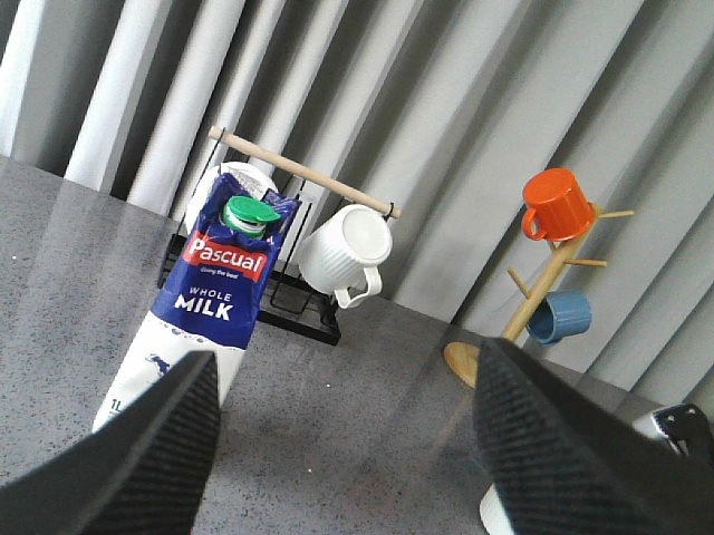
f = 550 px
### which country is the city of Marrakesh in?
Marrakesh is in Morocco.

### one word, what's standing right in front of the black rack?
Carton

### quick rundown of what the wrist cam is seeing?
A Pascual whole milk carton stands on a dark speckled surface in front of a black rack holding white crockery, including a mug. To the right, a wooden mug tree holds a red-orange mug and a blue one, with a white object partly in view at the lower right. Dark gripper fingers are blurred in the foreground and there's a pale corrugated or draped backdrop.

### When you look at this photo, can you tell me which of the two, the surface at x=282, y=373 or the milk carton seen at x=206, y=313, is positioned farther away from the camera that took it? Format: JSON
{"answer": "surface at x=282, y=373"}

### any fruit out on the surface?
No, none in view

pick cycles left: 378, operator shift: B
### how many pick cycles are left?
378 pick cycles

